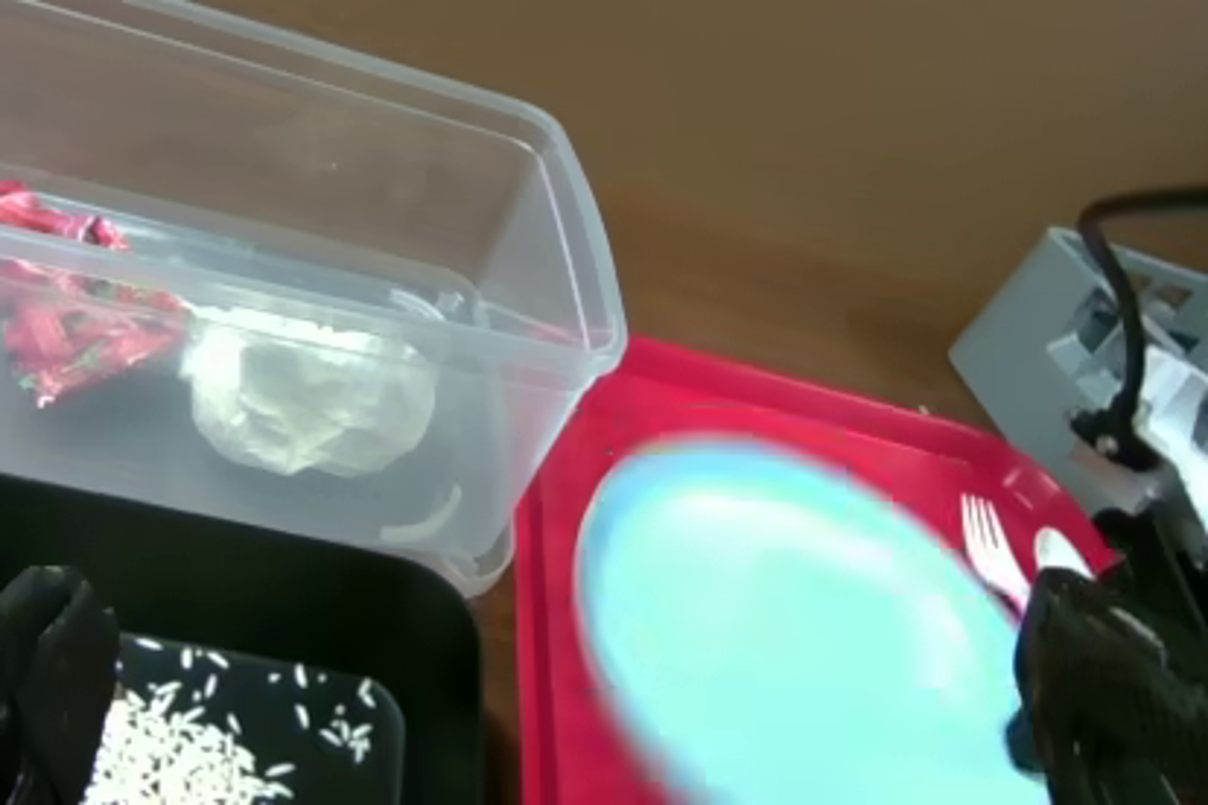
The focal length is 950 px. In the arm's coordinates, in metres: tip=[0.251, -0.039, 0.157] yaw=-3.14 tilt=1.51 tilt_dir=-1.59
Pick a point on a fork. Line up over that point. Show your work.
Fork: at (990, 541)
Going straight down, the gripper lands: below the picture
Gap right in the picture ~ 0.266 m
Gap up in the picture ~ 0.254 m
Picture right, in the arm's axes = (cos(yaw), sin(yaw)) = (cos(-3.14), sin(-3.14)) = (-1.000, -0.002)
Picture up, in the arm's axes = (-sin(yaw), cos(yaw)) = (0.002, -1.000)
Move = gap right * picture right + gap up * picture up = 0.266 * (-1.000, -0.002) + 0.254 * (0.002, -1.000) = (-0.265, -0.255) m
Target = tip + move = (0.251, -0.039) + (-0.265, -0.255) = (-0.014, -0.294) m
Distance to move = sqrt((-0.265)**2 + (-0.255)**2) = 0.368 m
Lined up already (within 0.02 m)? 0.368 >= 0.02, so no
